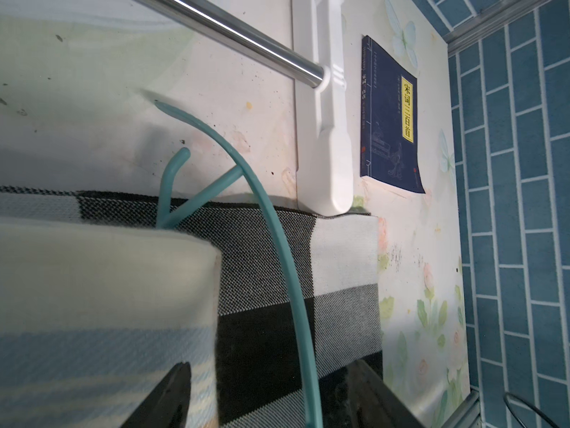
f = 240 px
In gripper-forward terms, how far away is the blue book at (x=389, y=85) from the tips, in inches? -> about 13.3 inches
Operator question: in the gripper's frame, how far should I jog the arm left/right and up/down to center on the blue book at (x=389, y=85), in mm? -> right 176 millimetres, then up 106 millimetres
